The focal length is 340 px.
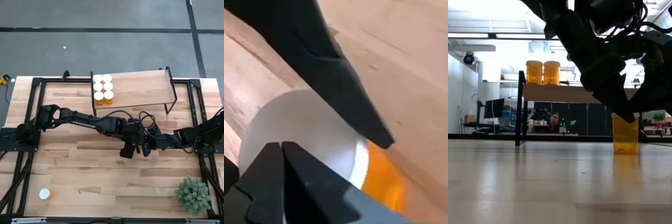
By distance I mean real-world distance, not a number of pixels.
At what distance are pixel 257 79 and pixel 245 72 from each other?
0.037 ft

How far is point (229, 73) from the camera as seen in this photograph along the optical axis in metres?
0.21

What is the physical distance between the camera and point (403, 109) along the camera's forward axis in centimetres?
16.2

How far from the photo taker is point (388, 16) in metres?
0.18

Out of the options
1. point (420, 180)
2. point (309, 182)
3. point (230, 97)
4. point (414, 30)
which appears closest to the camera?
point (309, 182)

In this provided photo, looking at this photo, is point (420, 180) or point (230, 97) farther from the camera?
point (230, 97)

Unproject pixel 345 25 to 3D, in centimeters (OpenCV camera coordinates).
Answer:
(0.4, -4.6, 18.7)

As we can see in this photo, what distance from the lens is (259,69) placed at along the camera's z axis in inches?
7.80

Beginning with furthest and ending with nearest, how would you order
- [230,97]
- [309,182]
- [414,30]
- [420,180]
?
[230,97] > [414,30] > [420,180] > [309,182]

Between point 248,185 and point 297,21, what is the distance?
57 mm

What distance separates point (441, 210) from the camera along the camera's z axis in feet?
0.47

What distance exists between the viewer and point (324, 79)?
0.12 m

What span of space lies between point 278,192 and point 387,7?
0.14 meters

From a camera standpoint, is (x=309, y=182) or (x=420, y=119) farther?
(x=420, y=119)

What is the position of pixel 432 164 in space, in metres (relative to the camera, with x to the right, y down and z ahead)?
(0.037, 0.021, 0.151)

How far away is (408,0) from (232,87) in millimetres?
107

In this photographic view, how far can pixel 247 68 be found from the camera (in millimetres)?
202

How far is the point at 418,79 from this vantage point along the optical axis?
165 mm

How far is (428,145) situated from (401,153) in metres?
0.01

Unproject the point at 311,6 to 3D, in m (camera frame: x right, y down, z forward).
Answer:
(-0.008, -0.033, 0.108)

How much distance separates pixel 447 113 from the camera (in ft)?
0.51

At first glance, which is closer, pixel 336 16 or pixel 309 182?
pixel 309 182
